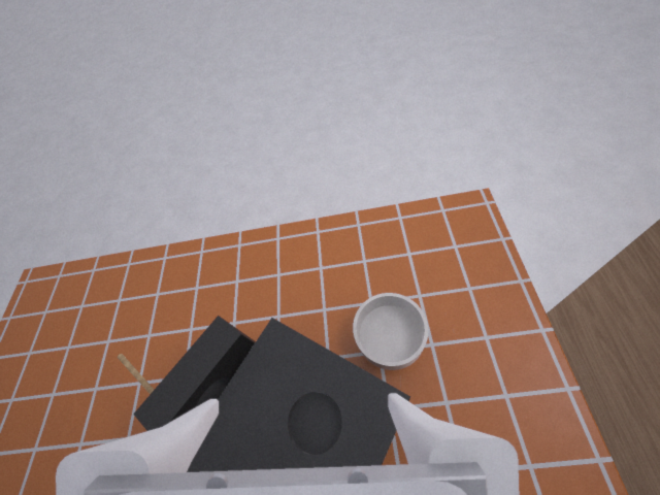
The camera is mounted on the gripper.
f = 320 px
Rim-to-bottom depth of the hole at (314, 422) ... 0.7 cm
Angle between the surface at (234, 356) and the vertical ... 0 degrees
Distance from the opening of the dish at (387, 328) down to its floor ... 2.2 cm
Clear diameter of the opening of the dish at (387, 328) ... 5.8 cm
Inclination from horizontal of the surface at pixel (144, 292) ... 0 degrees
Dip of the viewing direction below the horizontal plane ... 58 degrees
